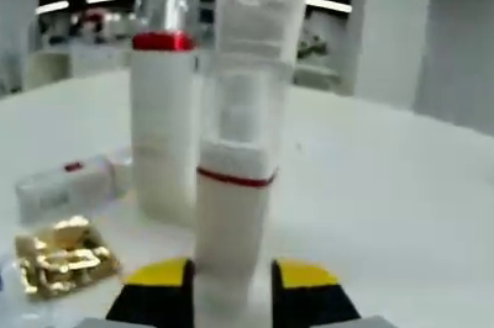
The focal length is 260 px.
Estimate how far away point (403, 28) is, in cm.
201.7
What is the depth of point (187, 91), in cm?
16.8
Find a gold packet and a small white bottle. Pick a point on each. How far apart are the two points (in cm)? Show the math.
Gold packet: at (66, 257), depth ≈ 13.8 cm
Small white bottle: at (167, 1), depth ≈ 14.2 cm
Gap in the image plane ≈ 17.9 cm
Depth gap = 14.2 − 13.8 = 0.4 cm
Distance = √(gap in the image plane² + depth gap²) = √(17.9² + 0.4²) = 17.9 cm
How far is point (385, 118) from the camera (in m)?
0.623
